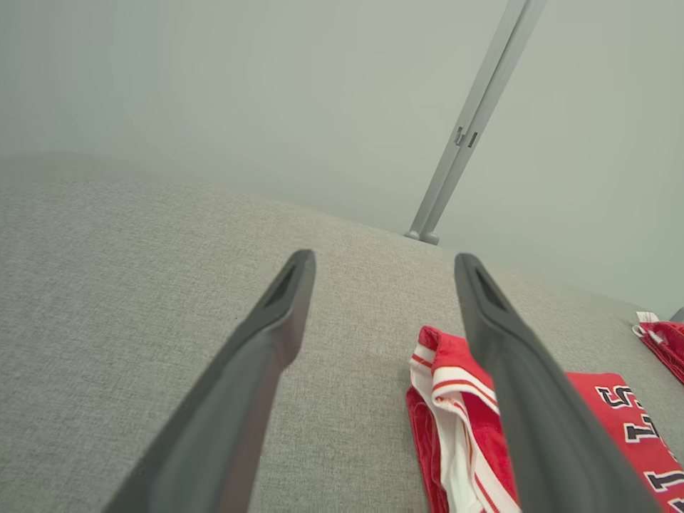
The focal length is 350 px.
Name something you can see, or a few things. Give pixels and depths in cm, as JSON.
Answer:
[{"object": "jersey", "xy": [616, 413], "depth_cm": 23.3}]

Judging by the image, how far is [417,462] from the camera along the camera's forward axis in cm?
21.7

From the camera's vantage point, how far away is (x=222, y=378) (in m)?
0.068

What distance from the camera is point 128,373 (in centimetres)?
21.5

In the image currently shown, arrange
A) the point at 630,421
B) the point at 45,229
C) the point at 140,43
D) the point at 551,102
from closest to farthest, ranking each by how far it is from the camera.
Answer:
the point at 630,421, the point at 45,229, the point at 140,43, the point at 551,102

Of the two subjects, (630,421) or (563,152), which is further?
(563,152)

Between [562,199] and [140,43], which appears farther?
[562,199]

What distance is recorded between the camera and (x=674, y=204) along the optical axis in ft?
2.589

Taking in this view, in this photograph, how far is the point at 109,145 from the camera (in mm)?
695

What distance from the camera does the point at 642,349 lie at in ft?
1.327

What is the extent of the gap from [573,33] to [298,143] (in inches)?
22.67

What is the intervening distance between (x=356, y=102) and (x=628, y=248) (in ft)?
2.663

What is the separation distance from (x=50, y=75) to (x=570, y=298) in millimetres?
947

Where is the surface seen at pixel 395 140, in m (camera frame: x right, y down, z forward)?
(0.112, -0.241, 0.698)

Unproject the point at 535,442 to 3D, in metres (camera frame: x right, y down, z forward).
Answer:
(0.033, 0.032, 0.057)

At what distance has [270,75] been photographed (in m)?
0.635

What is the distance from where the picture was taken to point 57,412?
189 millimetres

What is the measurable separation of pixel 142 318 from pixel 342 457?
16.1cm
